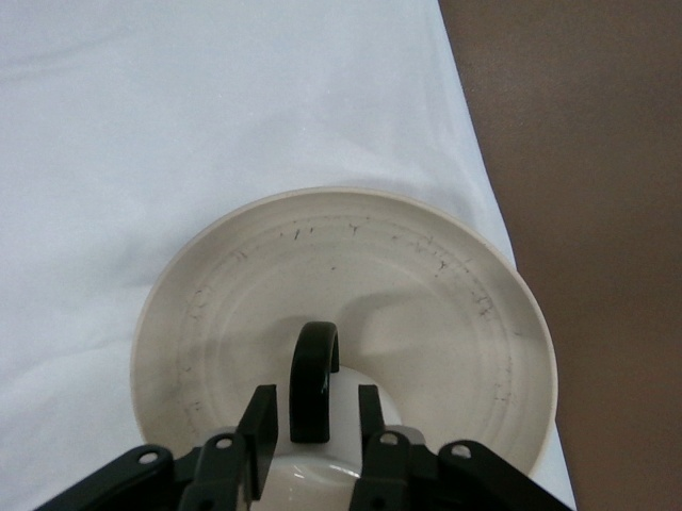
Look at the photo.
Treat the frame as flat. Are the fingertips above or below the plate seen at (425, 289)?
The fingertips appear below the plate seen at (425, 289) in the frame.
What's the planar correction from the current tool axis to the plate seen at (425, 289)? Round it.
The move is 6 cm to the right and 3 cm up.
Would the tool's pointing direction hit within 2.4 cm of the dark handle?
Yes
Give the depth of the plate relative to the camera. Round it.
About 23 cm.
